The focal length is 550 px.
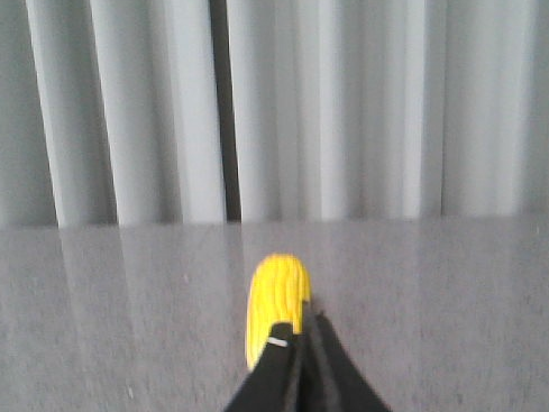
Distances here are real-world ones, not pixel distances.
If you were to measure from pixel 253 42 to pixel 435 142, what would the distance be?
0.892 ft

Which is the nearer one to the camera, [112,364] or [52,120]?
[112,364]

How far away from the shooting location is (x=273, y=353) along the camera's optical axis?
0.317 ft

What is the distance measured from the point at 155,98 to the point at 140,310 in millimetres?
358

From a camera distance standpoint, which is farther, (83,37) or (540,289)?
(83,37)

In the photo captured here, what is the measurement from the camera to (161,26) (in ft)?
2.42

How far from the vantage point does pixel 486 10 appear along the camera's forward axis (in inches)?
27.17

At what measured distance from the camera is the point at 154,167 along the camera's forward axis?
79.3cm

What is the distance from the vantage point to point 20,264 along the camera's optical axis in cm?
65.6

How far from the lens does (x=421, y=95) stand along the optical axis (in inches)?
27.66

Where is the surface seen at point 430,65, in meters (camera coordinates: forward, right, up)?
(0.696, 0.197, 0.177)

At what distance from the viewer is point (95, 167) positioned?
0.80 meters

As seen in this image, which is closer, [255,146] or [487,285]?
[487,285]

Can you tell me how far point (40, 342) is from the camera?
46.3cm

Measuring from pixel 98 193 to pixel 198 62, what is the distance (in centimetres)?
24.1

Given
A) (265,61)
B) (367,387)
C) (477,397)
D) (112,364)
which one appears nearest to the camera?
(367,387)

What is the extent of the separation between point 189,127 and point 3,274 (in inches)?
11.37

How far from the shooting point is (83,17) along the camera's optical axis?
74.3 centimetres

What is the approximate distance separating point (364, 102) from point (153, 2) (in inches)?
12.05

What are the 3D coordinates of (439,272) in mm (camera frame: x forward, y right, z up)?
(562, 169, -68)

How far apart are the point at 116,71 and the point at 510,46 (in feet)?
1.66

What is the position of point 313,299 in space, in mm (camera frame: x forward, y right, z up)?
(516, 37, -87)

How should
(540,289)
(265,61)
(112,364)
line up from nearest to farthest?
(112,364) → (540,289) → (265,61)
